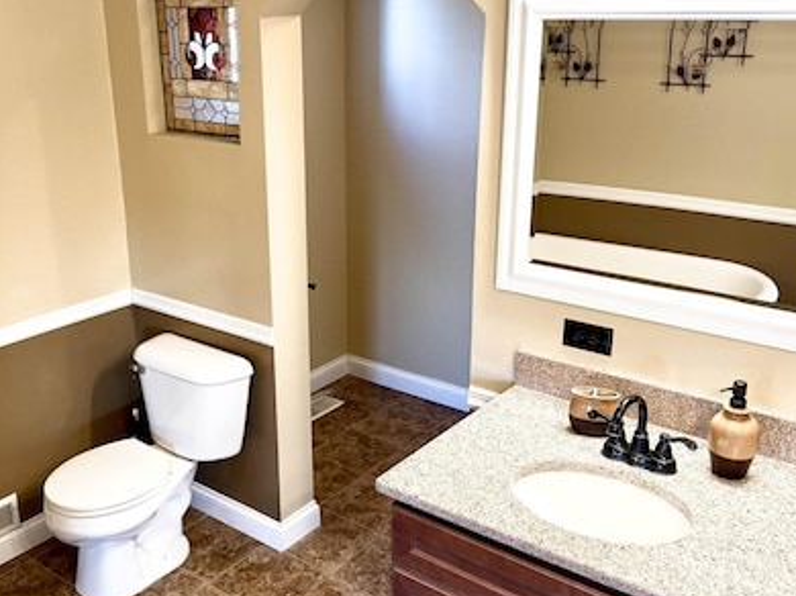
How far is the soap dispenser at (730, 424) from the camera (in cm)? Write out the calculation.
Edges: (736, 379), (736, 481)
Physical size ≈ 23.1 cm
Size in pixels = 481 - 379 = 102 px
Focal length ≈ 900 px
Depth = focal length · physical size / size in pixels = 900 · 23.1 / 102 = 203.8 cm
